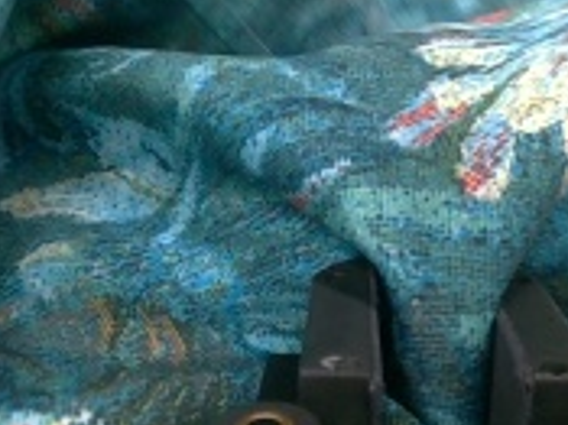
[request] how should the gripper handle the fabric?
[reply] pinch it gently and avoid snagging it
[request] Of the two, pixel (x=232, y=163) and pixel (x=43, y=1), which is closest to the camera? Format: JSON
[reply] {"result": "pixel (x=232, y=163)"}
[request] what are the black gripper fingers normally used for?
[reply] they're used for grasping and holding things.
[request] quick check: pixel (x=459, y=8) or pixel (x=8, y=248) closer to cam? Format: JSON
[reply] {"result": "pixel (x=8, y=248)"}
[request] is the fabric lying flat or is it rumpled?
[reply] it's rumpled, with raised folds.
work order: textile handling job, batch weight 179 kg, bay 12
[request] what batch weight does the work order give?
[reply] 179 kg
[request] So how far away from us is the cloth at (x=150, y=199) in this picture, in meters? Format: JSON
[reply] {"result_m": 0.137}
